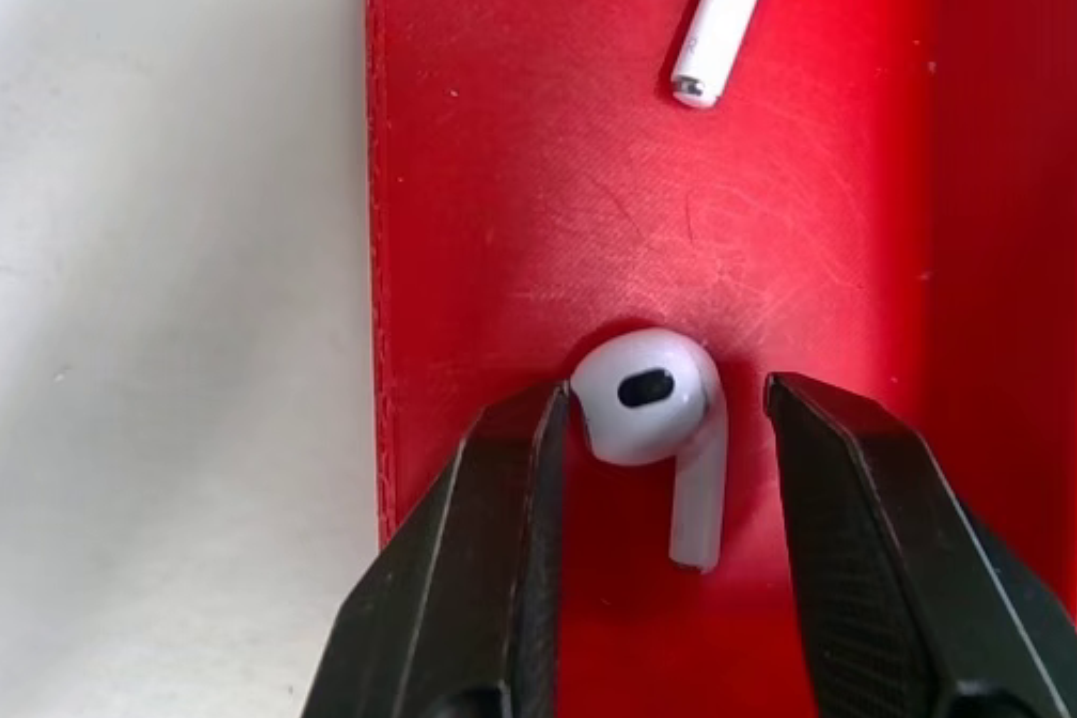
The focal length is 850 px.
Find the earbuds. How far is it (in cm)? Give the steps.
Pixel: (635, 398)
Endpoints: (630, 335), (705, 571)
Span in pixels = sqrt((705 - 630)^2 + (571 - 335)^2) = 248 px
Physical span ≈ 3.3 cm
Distance from the camera = focal length * physical span / span in pixels = 850 * 3.3 / 248 = 11.3 cm
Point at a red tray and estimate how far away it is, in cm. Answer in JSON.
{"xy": [885, 125], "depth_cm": 11.8}
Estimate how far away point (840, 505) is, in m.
0.073
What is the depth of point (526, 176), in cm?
10.9
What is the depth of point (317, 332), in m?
0.110
